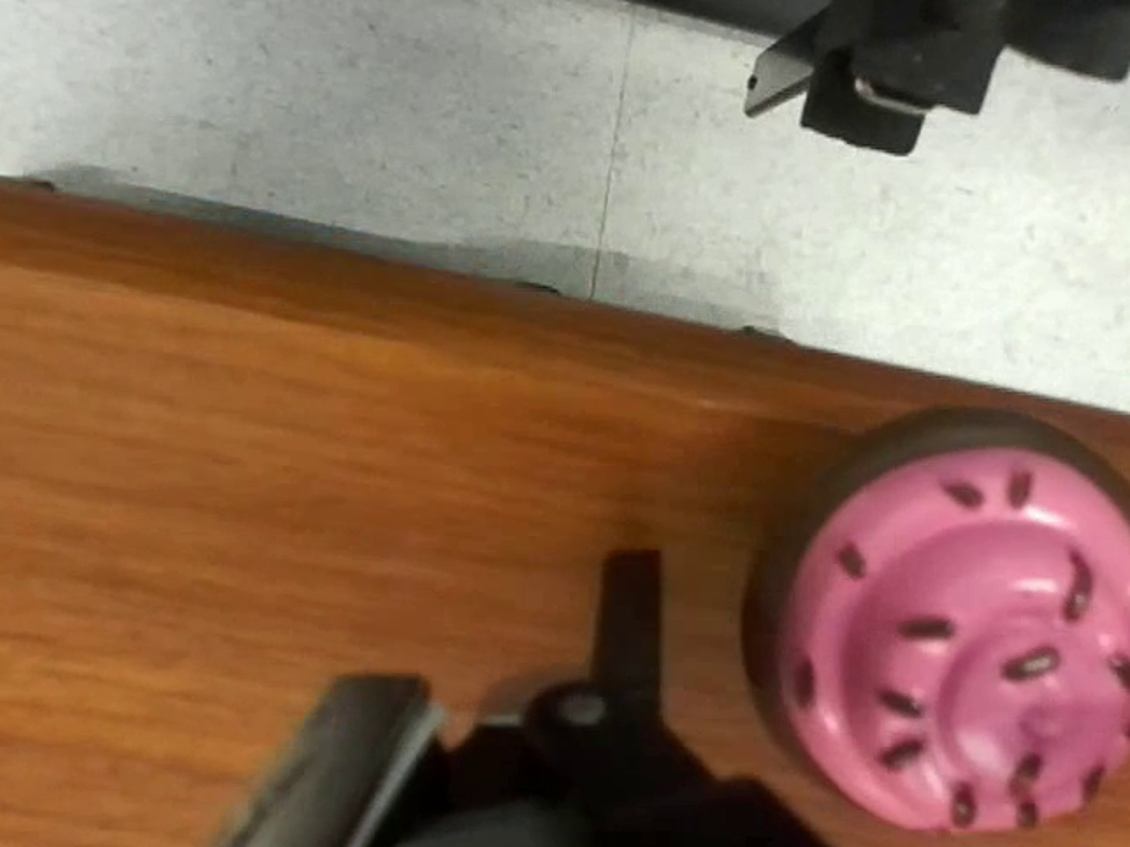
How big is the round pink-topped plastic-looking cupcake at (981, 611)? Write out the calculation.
Actual span ≈ 4.7 cm
Edge pixels: (834, 782), (1108, 466)
Span in pixels = √((1108 - 834)² + (782 - 466)²) = 418 px
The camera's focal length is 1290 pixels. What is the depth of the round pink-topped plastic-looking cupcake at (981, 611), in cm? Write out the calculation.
Depth = focal length · actual span / span in pixels = 1290 · 4.7 / 418 = 14.5 cm
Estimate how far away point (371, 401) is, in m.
0.163
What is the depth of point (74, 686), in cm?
16.7
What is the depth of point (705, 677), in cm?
17.7
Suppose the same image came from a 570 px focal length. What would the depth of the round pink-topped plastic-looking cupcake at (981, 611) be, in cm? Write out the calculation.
Depth = focal length · actual span / span in pixels = 570 · 4.7 / 418 = 6.4 cm
